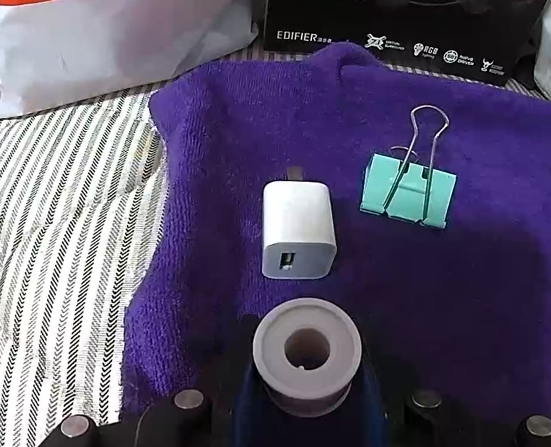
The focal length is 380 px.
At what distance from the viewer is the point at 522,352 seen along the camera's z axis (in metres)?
0.134

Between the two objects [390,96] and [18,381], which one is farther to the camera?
[390,96]

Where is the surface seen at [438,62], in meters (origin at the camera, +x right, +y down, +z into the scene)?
(0.126, -0.127, 0.260)

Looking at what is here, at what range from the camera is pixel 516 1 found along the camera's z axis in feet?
0.670

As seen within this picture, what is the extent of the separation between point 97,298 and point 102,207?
0.158 ft

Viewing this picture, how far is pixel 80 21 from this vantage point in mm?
154

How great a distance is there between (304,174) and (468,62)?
0.189m

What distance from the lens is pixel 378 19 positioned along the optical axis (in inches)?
9.19

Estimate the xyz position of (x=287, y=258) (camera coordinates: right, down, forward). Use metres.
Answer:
(0.004, 0.013, 0.140)

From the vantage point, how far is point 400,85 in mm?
190

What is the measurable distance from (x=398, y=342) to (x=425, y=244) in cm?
5.0

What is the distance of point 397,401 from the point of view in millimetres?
75

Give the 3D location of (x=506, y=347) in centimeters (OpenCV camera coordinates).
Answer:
(9.9, 5.4, 13.6)

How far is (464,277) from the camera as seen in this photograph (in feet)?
0.507

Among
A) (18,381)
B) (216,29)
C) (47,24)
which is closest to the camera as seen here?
(18,381)

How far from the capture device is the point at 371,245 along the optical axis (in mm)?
162

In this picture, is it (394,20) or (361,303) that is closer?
(361,303)

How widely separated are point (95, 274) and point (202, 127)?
0.079 metres

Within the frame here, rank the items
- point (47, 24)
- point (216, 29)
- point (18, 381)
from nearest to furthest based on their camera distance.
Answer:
1. point (18, 381)
2. point (47, 24)
3. point (216, 29)

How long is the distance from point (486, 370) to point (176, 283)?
0.125 metres

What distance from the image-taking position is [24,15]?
0.139m

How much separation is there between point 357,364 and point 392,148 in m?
0.136

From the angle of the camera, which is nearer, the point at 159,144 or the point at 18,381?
the point at 18,381
